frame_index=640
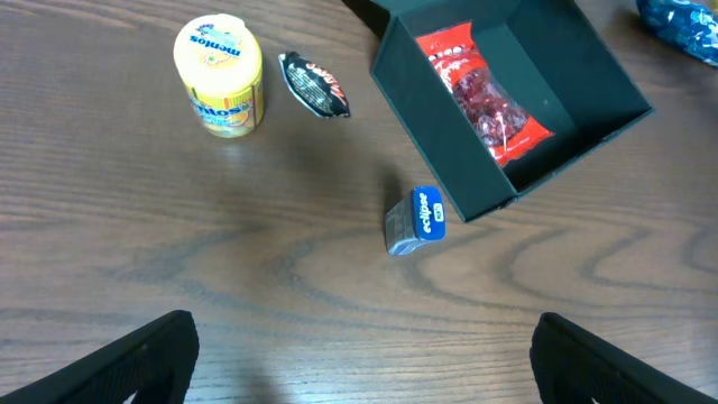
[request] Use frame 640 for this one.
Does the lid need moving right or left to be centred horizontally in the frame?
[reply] Right
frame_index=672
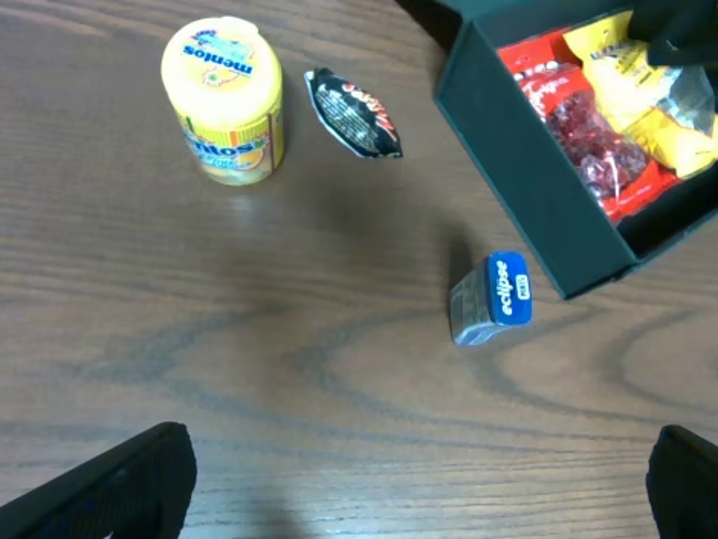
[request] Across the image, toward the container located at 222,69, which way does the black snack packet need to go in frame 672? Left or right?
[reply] Left
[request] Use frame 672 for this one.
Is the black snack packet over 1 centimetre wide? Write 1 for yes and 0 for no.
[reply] 1
